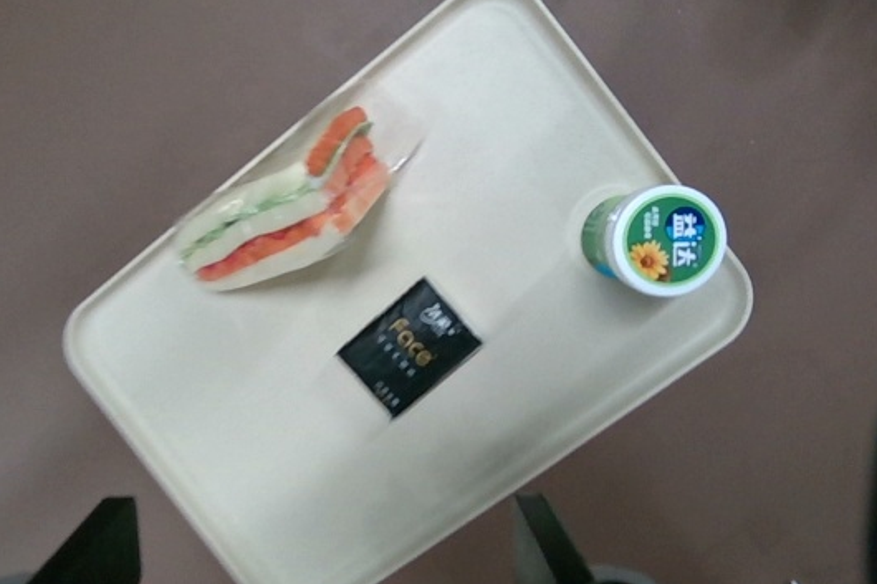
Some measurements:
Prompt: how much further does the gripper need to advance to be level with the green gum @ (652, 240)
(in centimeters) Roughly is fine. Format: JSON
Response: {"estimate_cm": 16}

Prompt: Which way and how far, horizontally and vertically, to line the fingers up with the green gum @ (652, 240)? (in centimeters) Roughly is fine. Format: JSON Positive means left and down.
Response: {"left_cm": -15, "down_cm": -5}

